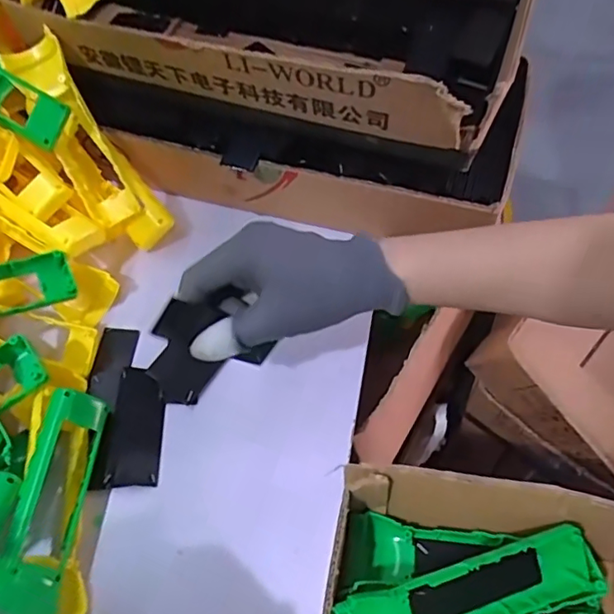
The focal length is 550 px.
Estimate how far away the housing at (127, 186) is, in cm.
47.8
